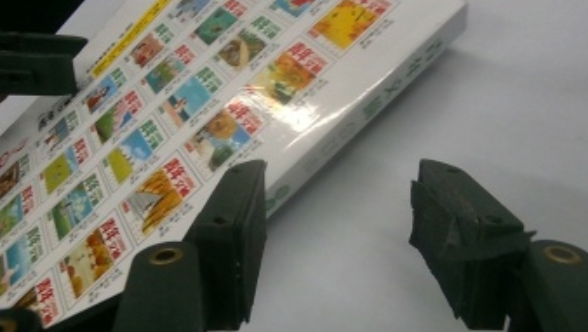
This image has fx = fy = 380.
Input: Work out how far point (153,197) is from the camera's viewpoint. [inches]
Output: around 6.7 in
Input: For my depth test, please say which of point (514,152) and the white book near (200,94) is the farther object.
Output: the white book near (200,94)
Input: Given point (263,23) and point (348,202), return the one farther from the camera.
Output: point (263,23)
